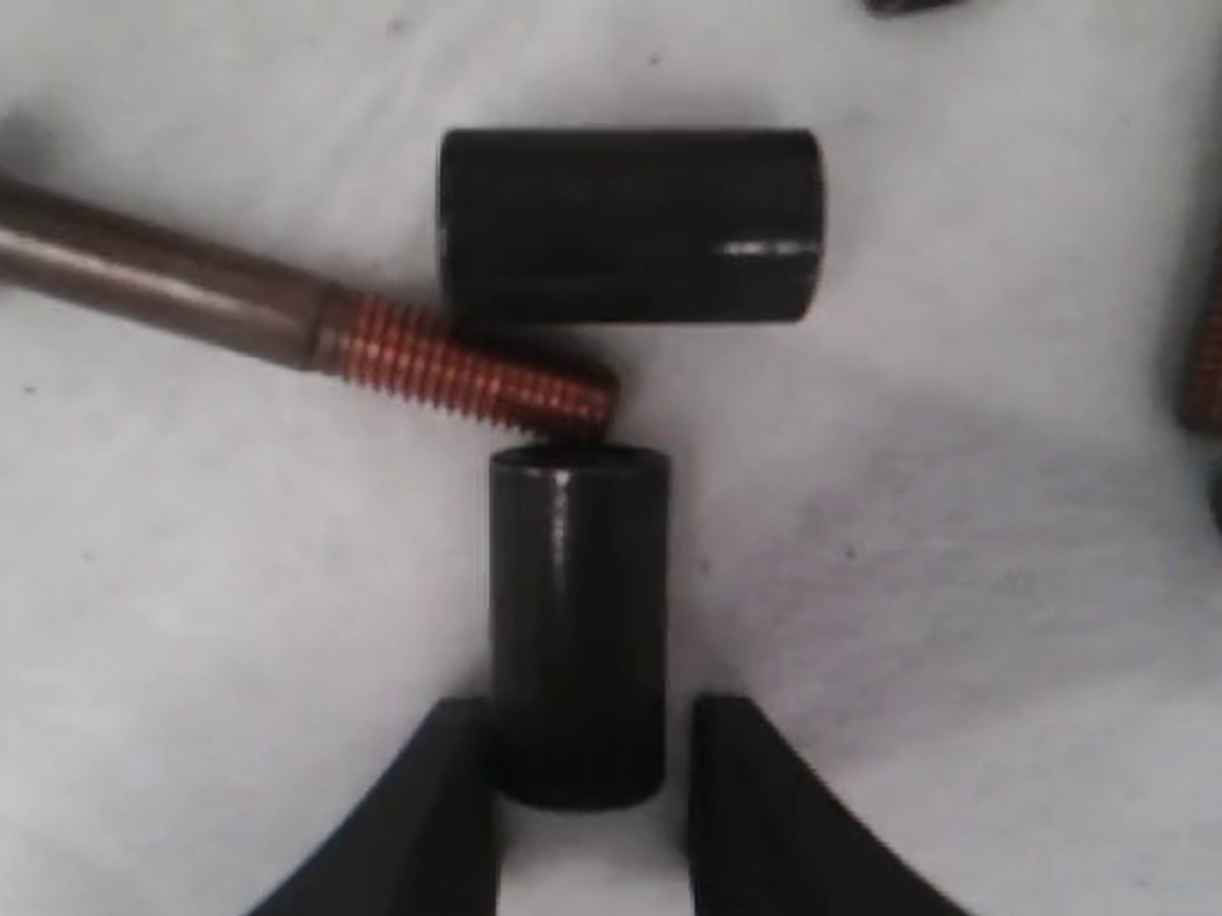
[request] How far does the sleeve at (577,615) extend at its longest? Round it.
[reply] 0.03m
